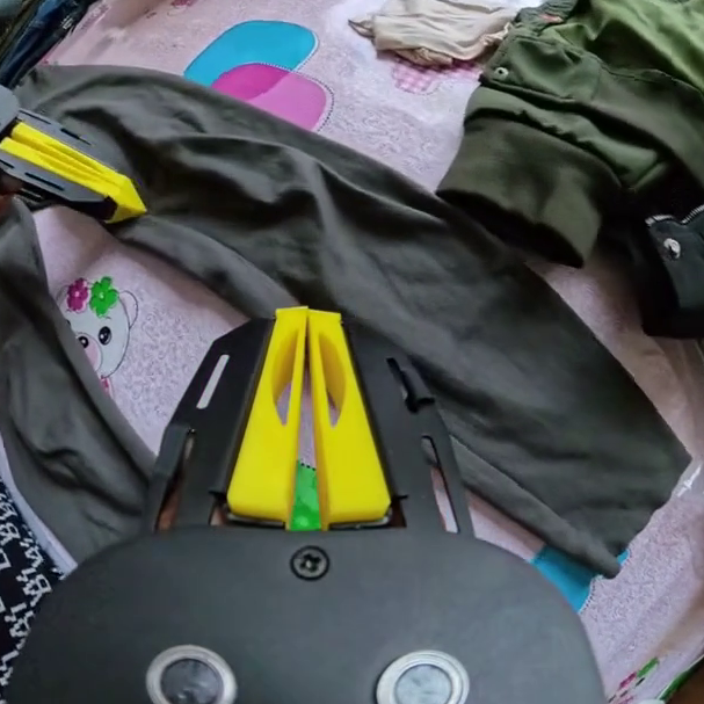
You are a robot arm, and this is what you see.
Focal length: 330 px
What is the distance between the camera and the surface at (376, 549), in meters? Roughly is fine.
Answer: 0.05 meters
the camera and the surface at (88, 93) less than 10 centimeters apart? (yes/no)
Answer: no
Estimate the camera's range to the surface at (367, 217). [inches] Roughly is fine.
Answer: 9 inches
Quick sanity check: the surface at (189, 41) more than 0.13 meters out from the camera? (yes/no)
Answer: yes
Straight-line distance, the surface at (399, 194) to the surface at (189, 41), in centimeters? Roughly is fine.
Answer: 36 centimeters
